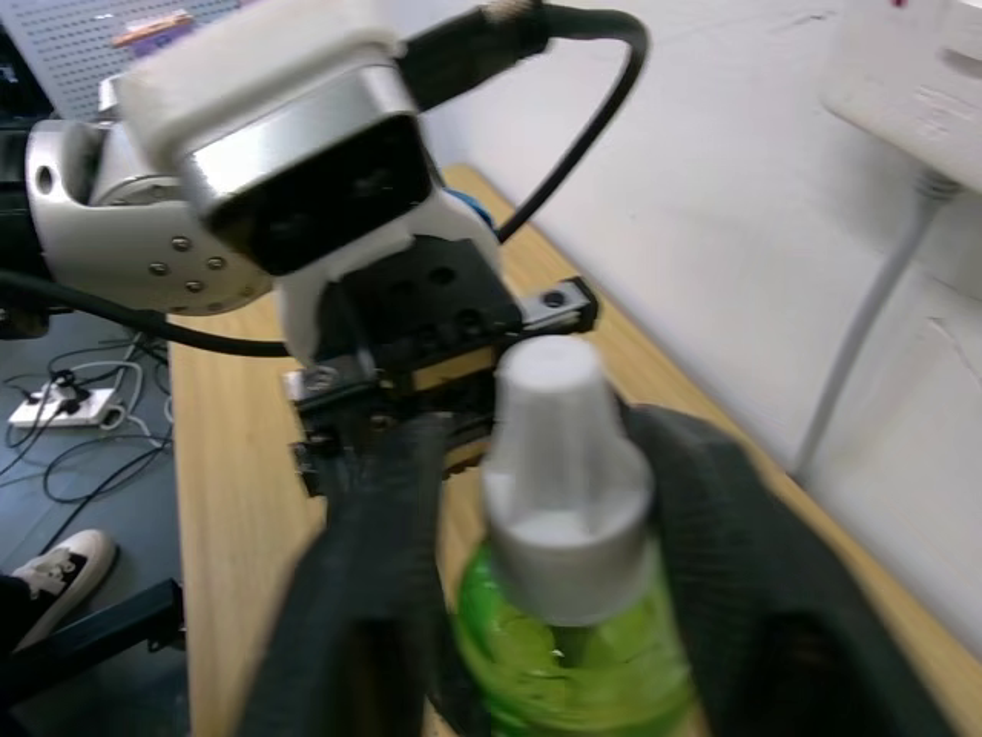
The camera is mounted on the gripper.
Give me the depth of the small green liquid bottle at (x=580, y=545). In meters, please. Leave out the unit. 0.08
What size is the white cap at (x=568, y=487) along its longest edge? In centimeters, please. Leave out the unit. 4
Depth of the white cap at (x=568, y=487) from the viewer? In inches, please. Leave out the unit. 3
